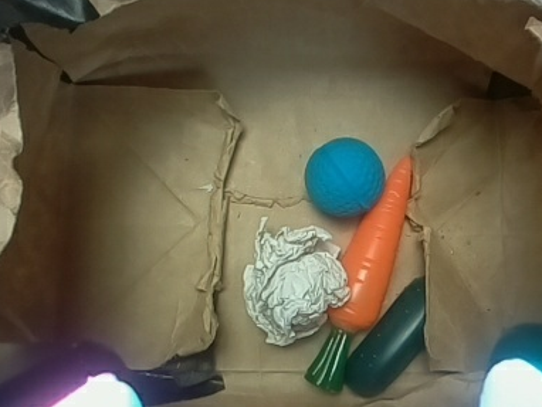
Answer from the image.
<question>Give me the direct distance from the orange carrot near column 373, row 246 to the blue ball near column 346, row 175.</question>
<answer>about 1.5 in</answer>
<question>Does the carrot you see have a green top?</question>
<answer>Yes, the carrot's top end is green.</answer>
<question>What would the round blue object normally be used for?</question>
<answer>playing games</answer>
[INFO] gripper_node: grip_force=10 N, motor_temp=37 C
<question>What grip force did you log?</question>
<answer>10 N</answer>
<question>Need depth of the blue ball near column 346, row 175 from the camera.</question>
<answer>about 8.6 in</answer>
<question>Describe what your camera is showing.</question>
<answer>A blue ball, an orange toy carrot, a crumpled piece of white paper and a dark green rounded object lie on brown paper.</answer>
